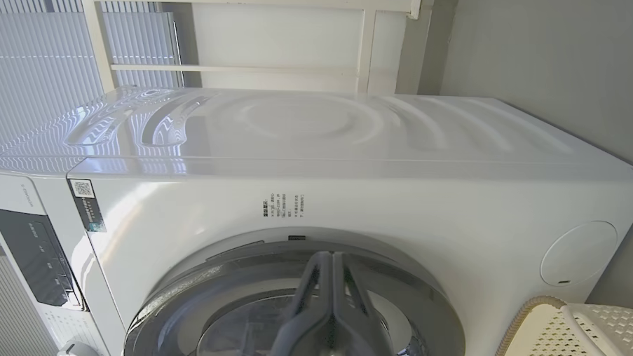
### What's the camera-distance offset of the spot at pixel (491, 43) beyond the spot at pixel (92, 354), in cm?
about 25.5 cm

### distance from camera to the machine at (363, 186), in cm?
about 36.4 cm

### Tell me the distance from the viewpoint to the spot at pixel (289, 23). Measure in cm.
about 100.1 cm

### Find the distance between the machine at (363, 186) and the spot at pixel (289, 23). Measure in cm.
about 78.8 cm

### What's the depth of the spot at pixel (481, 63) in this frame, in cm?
about 76.9 cm

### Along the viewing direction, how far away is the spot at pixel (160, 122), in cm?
about 51.1 cm

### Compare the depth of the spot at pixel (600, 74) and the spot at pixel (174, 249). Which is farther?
the spot at pixel (600, 74)

